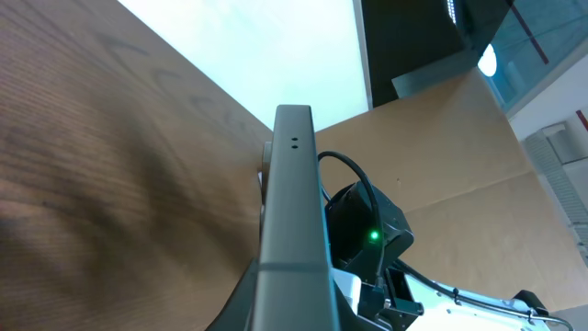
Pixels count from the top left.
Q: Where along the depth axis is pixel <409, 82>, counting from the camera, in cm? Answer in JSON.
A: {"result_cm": 111.2}
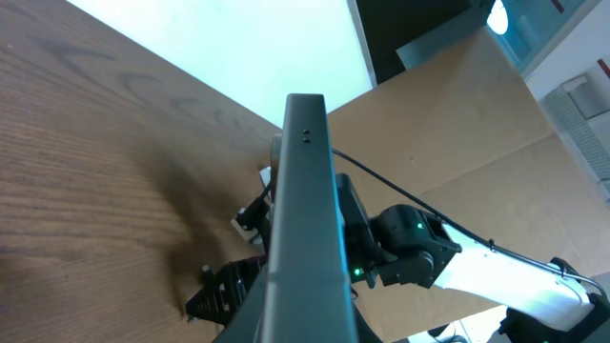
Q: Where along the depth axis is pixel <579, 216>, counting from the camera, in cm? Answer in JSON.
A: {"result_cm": 83.9}
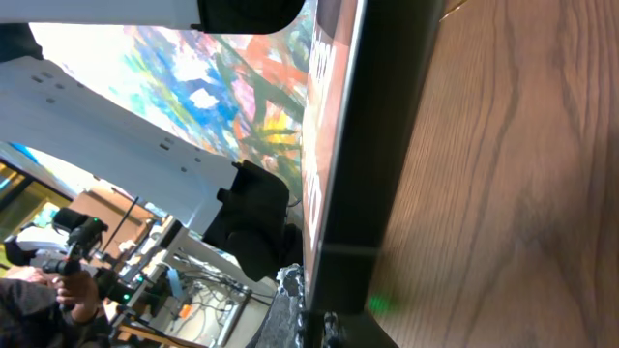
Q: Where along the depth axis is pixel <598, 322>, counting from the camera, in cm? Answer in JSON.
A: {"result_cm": 17.2}
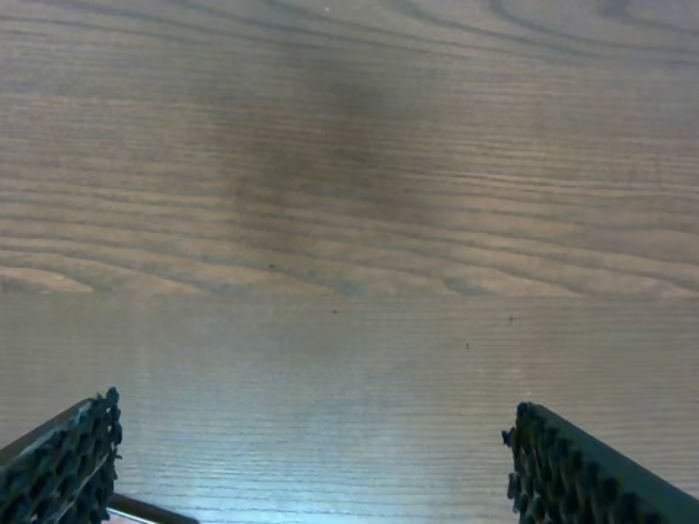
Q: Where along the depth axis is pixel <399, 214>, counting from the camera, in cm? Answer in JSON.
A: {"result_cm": 35.0}
